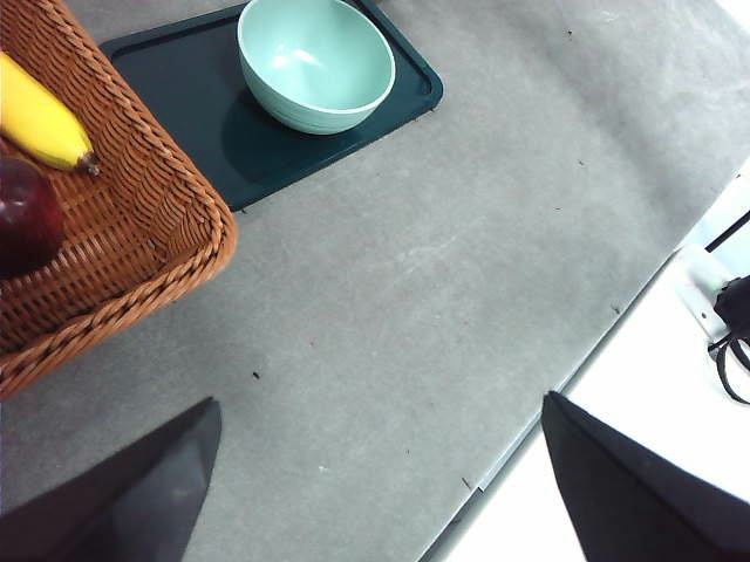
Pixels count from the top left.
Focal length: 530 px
Q: Is less or more of the basket at <130, 234> found on the photo's right half than on its left half?
A: Less
Q: If the image were flipped top to bottom before planning, on which side, right or left, would the plum appear?
A: Left
